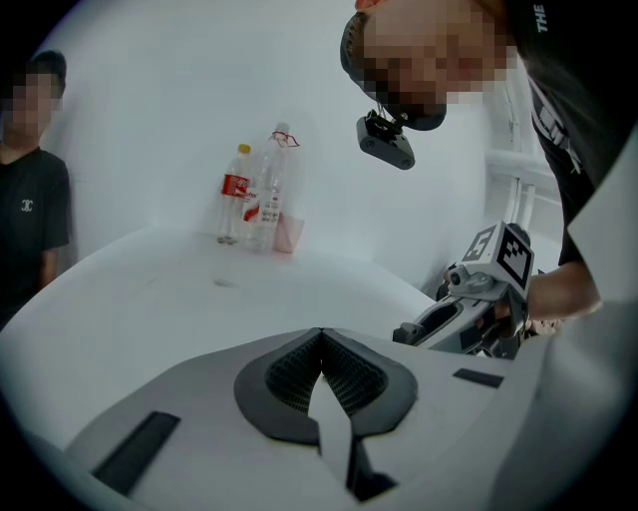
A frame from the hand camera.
Of the spot at <249, 190> and the spot at <296, 370>, the one in front from the camera's view is the spot at <296, 370>.
From the viewpoint of this photo, the spot at <411, 255> is 73.6 cm away.
From where the picture was taken, the spot at <209, 205> is about 32.8 cm away.
A straight line from the spot at <296, 370> to the spot at <374, 193> would be 56.6 cm long.
